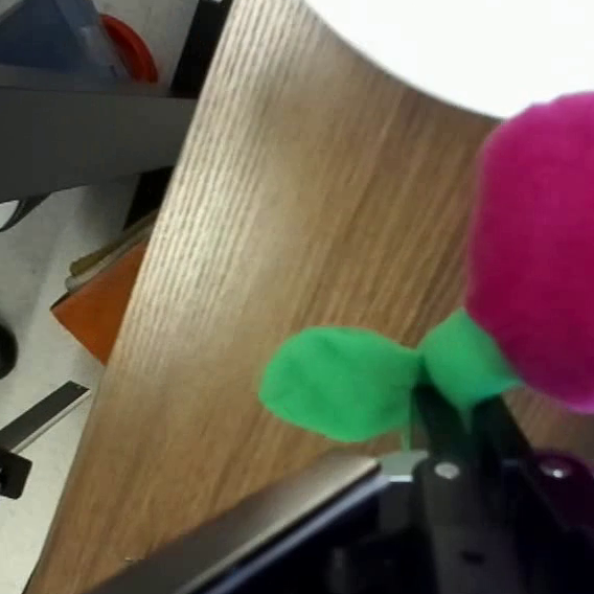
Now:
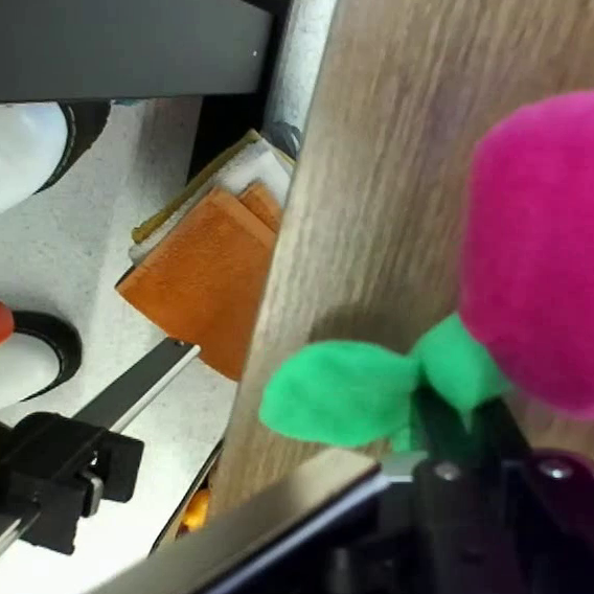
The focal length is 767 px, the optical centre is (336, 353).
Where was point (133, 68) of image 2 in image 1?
[74, 174]
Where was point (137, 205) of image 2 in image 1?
[80, 239]
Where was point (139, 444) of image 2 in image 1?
[28, 463]
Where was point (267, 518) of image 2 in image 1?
on the gripper
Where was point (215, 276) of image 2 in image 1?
hidden
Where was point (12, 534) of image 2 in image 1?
out of view
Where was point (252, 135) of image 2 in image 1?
hidden
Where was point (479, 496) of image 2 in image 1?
on the gripper
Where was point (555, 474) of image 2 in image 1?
on the gripper
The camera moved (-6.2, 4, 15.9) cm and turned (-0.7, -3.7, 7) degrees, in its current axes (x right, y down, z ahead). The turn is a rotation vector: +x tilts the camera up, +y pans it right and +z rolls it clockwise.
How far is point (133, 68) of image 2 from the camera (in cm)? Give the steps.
Same point in image 1: (74, 174)
Lens distortion: small
Without the rotation = (74, 174) rotated by (0.7, 3.7, -7) degrees = (108, 198)
Parallax in y = 198 - 68 = 130 px
Pixels from centre = 198 - 353 = -155 px
Depth = (focal length × move down - pixels from centre × move ahead) / parallax = (767 × 4 - (-155) × 15.9) / 130 = (3068 - (-2464.5)) / 130 = 5532.5 / 130 = 42.6 cm
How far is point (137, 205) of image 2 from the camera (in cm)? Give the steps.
Same point in image 1: (80, 239)
Lens distortion: small
Without the rotation = (80, 239) rotated by (0.7, 3.7, -7) degrees = (121, 260)
Parallax in y = 260 - 205 = 55 px
Pixels from centre = 260 - 353 = -93 px
Depth = (focal length × move down - pixels from centre × move ahead) / parallax = (767 × 4 - (-93) × 15.9) / 55 = (3068 - (-1478.7)) / 55 = 4546.7 / 55 = 82.7 cm
